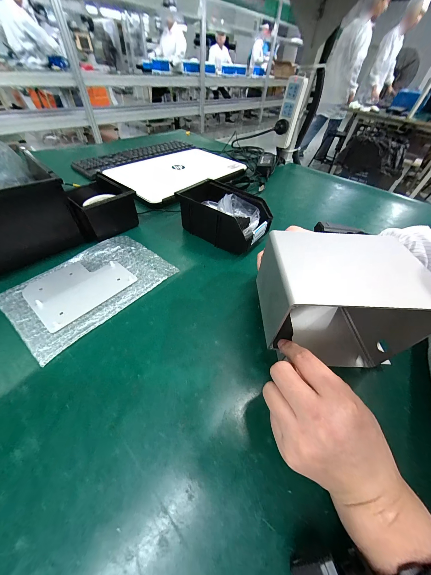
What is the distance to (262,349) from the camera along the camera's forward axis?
268mm

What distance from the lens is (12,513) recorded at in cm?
16.6

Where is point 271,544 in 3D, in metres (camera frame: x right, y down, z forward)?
(0.045, 0.206, 0.161)

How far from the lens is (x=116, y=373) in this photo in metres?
0.239

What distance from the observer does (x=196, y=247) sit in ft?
1.336

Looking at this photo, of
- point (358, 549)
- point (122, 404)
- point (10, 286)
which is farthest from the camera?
point (10, 286)

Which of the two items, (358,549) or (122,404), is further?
(122,404)

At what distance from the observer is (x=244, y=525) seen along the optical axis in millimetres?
167

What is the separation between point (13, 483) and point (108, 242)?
329 mm

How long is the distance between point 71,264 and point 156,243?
14.9 cm

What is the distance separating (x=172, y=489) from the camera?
0.177m

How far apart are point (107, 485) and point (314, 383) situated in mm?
201

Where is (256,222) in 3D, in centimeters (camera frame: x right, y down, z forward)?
(8.2, -12.9, 39.8)

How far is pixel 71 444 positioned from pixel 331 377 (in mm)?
250

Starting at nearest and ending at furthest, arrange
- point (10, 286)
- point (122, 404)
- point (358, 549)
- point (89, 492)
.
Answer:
point (358, 549)
point (89, 492)
point (122, 404)
point (10, 286)

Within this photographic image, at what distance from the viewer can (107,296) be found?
12.09 inches

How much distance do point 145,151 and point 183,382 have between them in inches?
29.65

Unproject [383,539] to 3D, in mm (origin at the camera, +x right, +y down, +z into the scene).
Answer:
(110, 165, 131)

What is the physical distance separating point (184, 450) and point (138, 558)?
0.231 ft

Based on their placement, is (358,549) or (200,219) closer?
(358,549)

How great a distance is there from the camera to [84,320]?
27.7 cm

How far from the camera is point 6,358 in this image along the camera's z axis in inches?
9.60

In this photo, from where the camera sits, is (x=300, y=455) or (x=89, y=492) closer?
(x=300, y=455)
